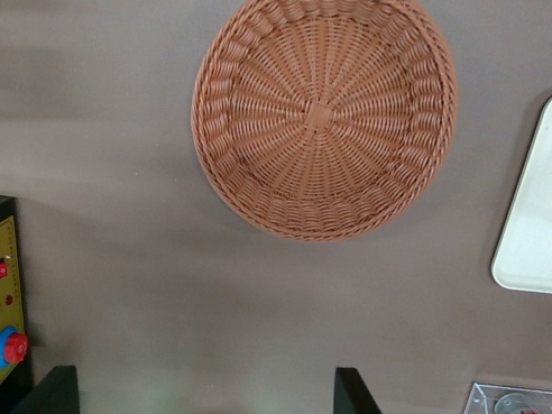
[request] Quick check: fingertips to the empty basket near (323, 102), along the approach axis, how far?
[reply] Around 0.385 m forward.
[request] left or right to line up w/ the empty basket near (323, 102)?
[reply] Right.
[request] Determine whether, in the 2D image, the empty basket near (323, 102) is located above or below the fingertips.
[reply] The empty basket near (323, 102) appears above the fingertips in the 2D image.
